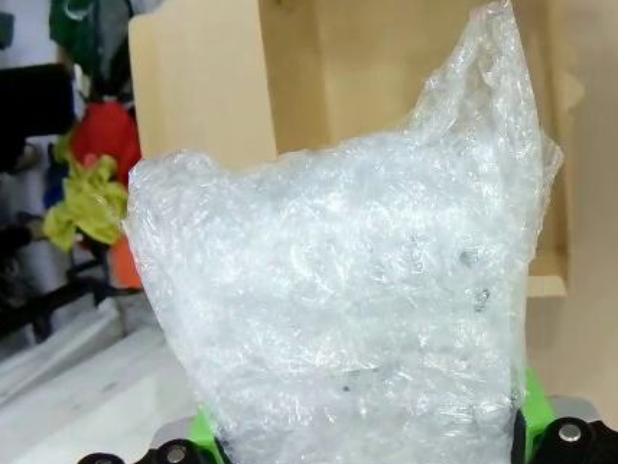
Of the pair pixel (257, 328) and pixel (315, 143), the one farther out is pixel (315, 143).
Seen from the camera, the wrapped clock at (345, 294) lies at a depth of 0.099 metres.
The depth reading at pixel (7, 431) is 1.210 metres.
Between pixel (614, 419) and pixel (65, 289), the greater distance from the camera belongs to pixel (65, 289).
